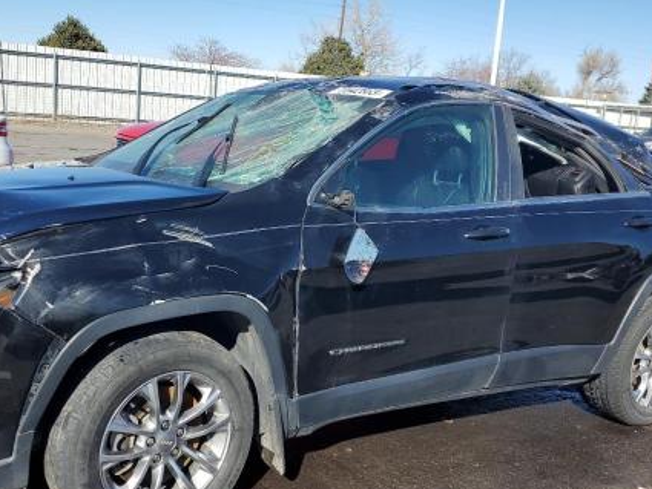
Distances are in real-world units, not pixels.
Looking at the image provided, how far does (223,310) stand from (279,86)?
1701mm

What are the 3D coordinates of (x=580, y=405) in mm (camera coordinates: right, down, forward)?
(1570, 998, 5065)

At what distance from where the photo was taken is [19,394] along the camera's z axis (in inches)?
100

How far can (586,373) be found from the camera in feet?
14.2

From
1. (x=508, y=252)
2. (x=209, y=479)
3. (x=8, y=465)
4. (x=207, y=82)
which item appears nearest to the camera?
(x=8, y=465)

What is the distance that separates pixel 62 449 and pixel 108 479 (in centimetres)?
24

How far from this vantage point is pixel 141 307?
271 centimetres

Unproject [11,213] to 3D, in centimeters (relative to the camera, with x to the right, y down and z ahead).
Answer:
(-108, -11, 269)

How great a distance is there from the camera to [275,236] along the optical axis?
3.07m

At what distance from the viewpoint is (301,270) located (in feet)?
10.1

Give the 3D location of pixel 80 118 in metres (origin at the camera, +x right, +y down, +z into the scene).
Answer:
(-8.74, -4.49, 28.09)

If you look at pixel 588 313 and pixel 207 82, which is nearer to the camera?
pixel 588 313

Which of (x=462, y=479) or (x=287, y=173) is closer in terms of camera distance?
(x=287, y=173)

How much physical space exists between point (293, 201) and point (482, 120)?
123cm

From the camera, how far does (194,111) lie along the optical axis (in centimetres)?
448

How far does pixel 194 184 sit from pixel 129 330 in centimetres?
79

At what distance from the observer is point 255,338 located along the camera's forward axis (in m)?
3.02

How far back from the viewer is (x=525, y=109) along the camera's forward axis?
411cm

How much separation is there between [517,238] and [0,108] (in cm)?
2587

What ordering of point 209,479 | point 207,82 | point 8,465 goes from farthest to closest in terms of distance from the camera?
point 207,82, point 209,479, point 8,465

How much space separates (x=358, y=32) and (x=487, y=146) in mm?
42522

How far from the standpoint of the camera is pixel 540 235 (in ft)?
12.8

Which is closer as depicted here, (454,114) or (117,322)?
(117,322)
